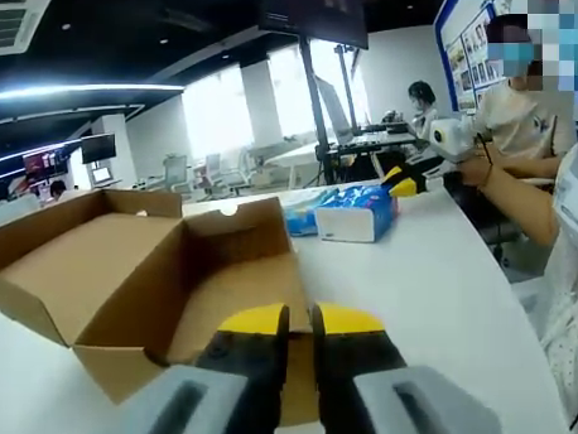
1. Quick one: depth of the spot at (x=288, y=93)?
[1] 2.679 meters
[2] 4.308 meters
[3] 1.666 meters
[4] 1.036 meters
[2]
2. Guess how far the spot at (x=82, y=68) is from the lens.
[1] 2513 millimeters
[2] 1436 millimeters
[1]
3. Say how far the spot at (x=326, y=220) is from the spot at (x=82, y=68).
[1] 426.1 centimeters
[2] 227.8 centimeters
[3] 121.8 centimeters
[1]
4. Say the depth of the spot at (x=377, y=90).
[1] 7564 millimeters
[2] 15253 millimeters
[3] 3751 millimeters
[3]
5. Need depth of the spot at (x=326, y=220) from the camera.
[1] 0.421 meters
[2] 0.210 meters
[1]
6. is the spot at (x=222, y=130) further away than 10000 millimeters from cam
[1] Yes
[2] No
[2]
